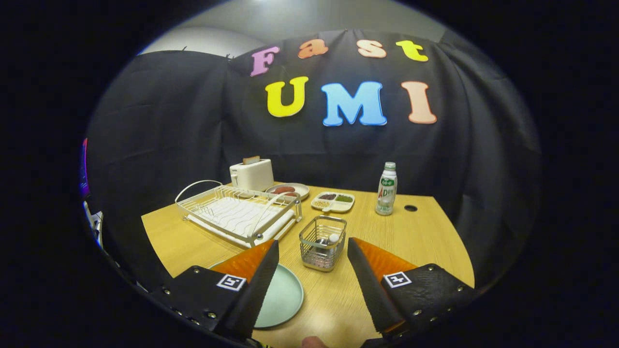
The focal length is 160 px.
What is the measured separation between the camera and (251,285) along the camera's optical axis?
2.68 inches

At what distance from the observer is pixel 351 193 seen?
74.0 cm

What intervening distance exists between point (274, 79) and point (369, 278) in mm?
1171

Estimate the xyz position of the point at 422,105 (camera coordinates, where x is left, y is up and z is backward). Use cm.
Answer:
(-57.6, 45.5, -60.0)

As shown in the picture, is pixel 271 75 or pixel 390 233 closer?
pixel 390 233

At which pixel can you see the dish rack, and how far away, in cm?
(237, 212), 51.5 cm

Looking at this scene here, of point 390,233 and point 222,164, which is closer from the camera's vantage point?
point 390,233

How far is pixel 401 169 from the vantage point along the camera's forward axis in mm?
750

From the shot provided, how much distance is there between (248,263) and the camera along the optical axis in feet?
0.31

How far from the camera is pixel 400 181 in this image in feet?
2.52

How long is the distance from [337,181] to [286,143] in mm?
405

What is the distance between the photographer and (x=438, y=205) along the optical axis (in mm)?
517

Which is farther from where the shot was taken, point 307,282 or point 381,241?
point 381,241

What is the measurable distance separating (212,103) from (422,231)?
58.50 inches

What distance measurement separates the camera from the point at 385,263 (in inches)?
3.61

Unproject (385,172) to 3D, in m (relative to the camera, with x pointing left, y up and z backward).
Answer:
(-0.230, 0.030, -0.474)

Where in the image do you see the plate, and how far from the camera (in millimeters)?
(283, 297), 193 millimeters

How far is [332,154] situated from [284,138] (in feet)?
1.05

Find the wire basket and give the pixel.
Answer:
[322,242]

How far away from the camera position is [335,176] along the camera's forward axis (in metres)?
0.89
